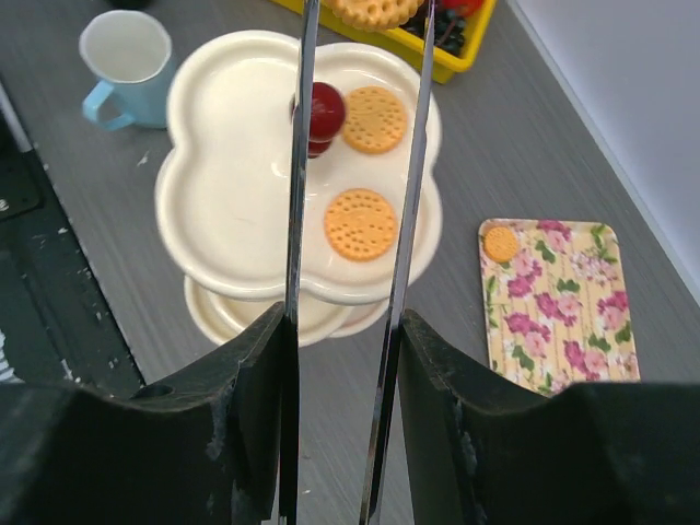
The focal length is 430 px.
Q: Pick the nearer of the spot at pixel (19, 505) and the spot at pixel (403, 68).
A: the spot at pixel (19, 505)
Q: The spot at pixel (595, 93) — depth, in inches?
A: about 25.3 inches
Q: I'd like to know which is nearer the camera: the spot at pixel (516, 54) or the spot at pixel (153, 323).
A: the spot at pixel (153, 323)
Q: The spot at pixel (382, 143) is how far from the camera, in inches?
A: about 11.3 inches
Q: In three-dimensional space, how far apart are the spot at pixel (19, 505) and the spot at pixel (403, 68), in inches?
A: about 12.1 inches
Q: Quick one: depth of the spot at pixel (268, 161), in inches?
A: about 11.0 inches
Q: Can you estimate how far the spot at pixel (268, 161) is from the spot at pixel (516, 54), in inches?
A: about 21.5 inches
